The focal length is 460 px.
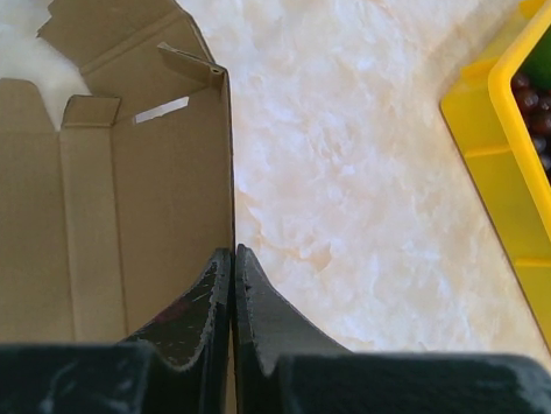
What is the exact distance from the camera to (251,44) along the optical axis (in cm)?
27.4

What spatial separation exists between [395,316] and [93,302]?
224 millimetres

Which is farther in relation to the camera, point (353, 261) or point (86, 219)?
point (353, 261)

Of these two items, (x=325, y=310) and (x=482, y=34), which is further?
(x=482, y=34)

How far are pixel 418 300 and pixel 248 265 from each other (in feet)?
0.902

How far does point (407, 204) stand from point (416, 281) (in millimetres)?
61

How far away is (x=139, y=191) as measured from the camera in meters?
0.196

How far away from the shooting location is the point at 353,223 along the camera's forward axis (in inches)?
12.73

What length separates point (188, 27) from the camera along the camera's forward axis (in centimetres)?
15.3

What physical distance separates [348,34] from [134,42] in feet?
0.660

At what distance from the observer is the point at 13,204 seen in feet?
0.623

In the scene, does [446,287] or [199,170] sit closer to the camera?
[199,170]

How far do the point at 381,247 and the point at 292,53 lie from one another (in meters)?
0.152

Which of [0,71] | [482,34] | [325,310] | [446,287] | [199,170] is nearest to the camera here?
[199,170]

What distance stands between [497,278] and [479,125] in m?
0.155

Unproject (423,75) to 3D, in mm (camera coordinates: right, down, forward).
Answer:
(123, -110, 385)

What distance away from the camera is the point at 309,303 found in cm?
29.4

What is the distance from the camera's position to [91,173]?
21.1 centimetres

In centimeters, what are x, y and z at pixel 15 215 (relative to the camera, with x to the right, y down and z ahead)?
(-11.3, 0.4, 19.0)

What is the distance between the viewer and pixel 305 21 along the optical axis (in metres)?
0.303

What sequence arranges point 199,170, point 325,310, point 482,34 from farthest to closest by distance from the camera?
point 482,34 > point 325,310 > point 199,170

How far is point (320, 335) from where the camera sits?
83 millimetres

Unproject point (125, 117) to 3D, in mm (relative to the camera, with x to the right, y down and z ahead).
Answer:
(-69, -41, 205)
